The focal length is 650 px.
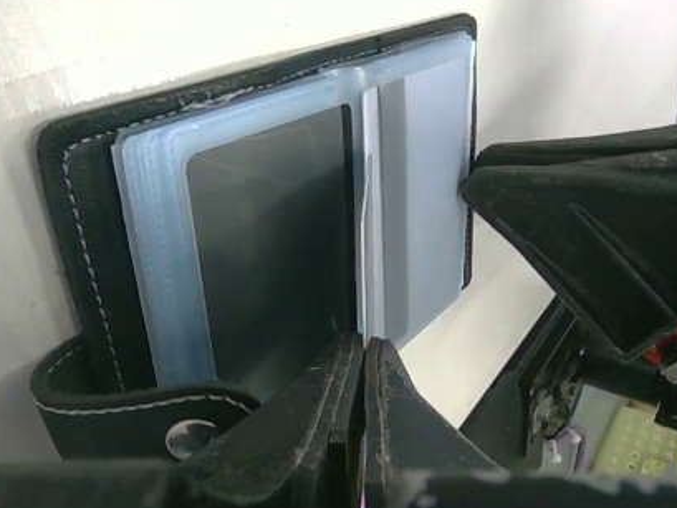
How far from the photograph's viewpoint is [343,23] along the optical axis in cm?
16.8

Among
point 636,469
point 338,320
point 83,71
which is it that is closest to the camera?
point 83,71

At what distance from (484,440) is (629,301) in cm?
15.9

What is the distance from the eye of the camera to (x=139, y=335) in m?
0.132

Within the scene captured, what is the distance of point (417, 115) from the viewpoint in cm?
19.2

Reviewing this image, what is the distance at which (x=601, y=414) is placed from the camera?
64.5 centimetres

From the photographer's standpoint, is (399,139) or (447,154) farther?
(447,154)

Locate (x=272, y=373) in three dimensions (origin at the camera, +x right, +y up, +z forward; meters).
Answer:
(-0.017, -0.030, 0.164)

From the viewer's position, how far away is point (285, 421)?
9.2cm

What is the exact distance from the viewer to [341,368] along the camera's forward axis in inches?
4.56

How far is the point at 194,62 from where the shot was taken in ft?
0.440

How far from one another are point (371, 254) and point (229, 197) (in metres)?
0.061

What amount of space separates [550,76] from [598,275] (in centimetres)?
12.2

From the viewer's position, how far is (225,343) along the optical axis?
5.84 inches

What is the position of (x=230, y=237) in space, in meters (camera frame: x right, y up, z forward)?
(-0.023, 0.003, 0.141)

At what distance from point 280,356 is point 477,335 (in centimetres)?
15.7

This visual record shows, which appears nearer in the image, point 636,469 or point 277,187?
point 277,187

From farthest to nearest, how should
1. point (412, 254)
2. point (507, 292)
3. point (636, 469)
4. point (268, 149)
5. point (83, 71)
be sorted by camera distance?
point (636, 469) > point (507, 292) > point (412, 254) > point (268, 149) > point (83, 71)

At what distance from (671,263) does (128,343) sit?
0.162 meters

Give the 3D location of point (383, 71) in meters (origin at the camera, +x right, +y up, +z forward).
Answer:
(0.012, 0.048, 0.173)

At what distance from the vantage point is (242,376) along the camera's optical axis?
15.5 centimetres

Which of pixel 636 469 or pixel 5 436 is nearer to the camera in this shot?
pixel 5 436

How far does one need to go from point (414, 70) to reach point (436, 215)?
0.169 feet
